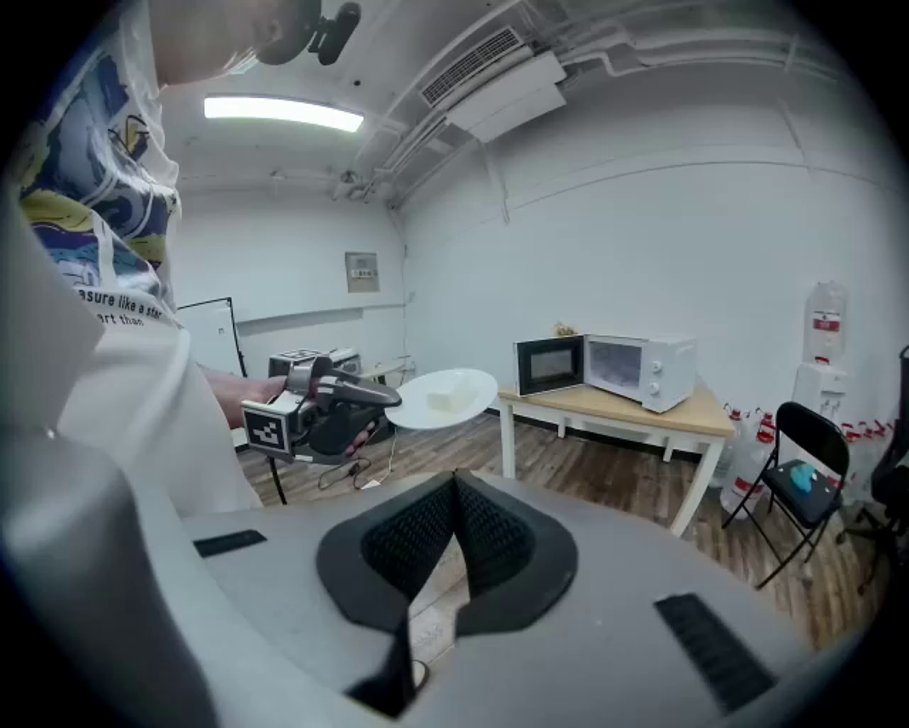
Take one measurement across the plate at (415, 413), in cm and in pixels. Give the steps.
Physical span ≈ 14.9 cm
Edge pixels: (385, 410), (497, 388)
Span in pixels = sqrt((497 - 385)^2 + (410 - 388)^2) = 114 px
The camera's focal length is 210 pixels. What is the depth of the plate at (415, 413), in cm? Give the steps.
Distance from the camera = focal length * physical span / span in pixels = 210 * 14.9 / 114 = 27.4 cm
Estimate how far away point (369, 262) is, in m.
2.818
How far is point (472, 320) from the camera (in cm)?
233.5
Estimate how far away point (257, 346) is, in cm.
202.1
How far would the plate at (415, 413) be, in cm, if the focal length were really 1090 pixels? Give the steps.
Distance from the camera = focal length * physical span / span in pixels = 1090 * 14.9 / 114 = 142.5 cm
